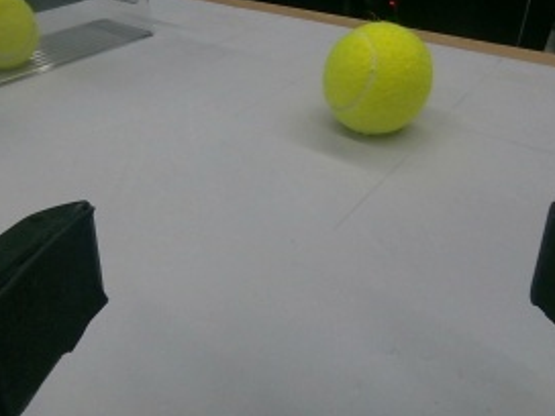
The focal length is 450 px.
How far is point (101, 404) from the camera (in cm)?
14.6
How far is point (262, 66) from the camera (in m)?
0.38
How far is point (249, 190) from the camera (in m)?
0.24
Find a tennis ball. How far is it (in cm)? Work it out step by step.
Location: (376, 78)
Edges: (377, 21), (377, 133)
Size in pixels = 133 - 21 = 112 px
Real size ≈ 6.3 cm
Distance = focal length · real size / size in pixels = 450 · 6.3 / 112 = 25.3 cm
